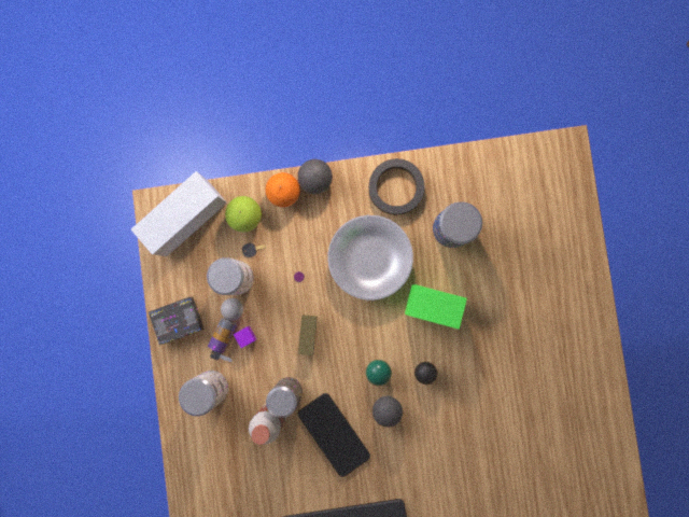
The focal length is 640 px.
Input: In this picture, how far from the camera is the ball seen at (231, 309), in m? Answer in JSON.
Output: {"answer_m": 1.19}
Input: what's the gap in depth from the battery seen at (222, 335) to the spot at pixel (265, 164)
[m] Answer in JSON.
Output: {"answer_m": 0.97}
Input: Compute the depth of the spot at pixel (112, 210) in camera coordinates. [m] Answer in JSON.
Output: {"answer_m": 2.17}
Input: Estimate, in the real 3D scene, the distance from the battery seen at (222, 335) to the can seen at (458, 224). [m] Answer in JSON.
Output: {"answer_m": 0.48}
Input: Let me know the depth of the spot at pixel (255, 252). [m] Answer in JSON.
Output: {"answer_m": 1.24}
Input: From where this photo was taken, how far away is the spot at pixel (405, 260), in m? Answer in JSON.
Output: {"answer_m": 1.21}
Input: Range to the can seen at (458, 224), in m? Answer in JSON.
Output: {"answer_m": 1.13}
